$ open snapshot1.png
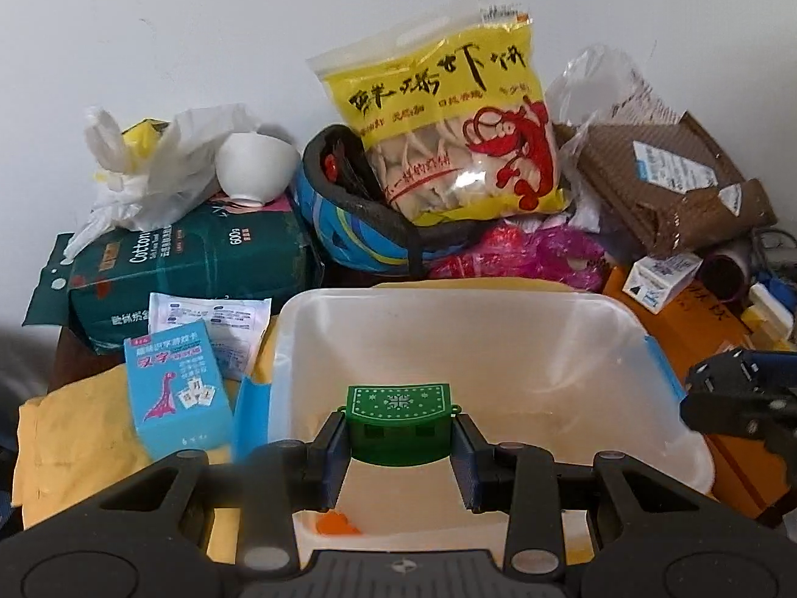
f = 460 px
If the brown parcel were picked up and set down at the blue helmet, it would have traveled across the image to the left.
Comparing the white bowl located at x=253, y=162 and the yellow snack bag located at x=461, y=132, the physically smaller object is the white bowl.
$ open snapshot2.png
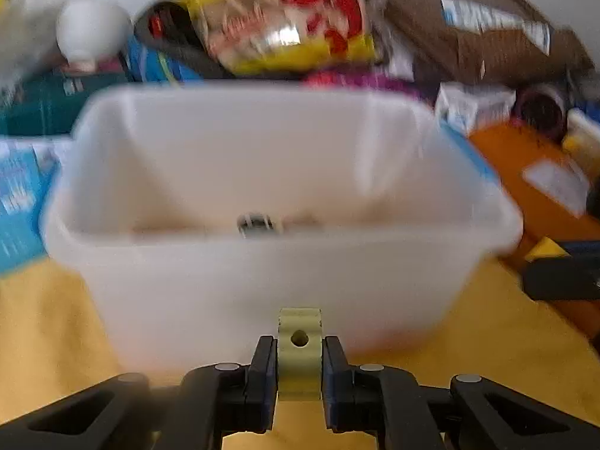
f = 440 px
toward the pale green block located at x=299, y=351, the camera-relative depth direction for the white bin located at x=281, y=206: closer
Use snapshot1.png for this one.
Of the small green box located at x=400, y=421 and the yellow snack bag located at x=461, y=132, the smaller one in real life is the small green box.
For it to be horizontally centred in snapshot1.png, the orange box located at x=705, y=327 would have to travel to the left.
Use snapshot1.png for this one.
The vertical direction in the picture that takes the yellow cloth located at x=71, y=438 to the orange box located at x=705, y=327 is up.
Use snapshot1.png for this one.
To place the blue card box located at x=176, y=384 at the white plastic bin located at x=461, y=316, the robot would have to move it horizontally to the right in the image.
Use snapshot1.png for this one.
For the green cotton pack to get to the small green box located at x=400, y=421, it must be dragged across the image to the right.
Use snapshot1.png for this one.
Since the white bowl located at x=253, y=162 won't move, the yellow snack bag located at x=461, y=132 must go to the left in the image to meet it.
